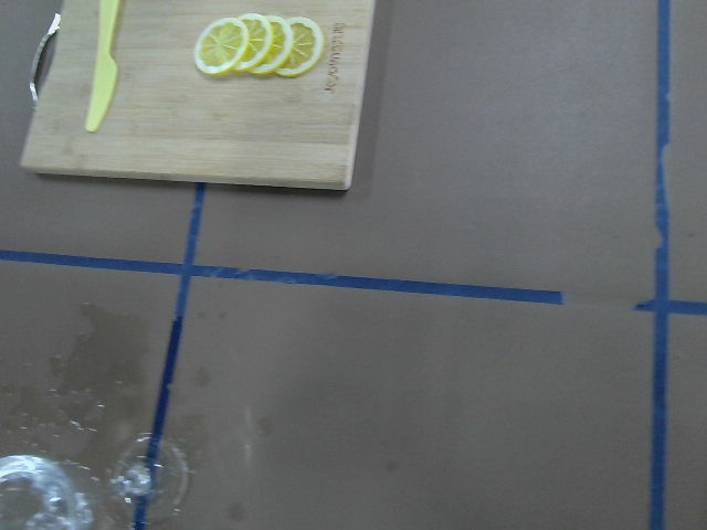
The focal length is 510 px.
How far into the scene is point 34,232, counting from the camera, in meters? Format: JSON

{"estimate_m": 0.502}

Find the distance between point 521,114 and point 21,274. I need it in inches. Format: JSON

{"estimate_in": 19.3}

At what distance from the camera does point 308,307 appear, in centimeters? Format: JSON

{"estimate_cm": 43.9}

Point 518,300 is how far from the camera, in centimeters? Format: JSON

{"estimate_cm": 41.1}

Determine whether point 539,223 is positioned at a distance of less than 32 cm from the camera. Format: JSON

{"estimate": false}

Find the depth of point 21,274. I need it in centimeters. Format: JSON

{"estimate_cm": 49.5}

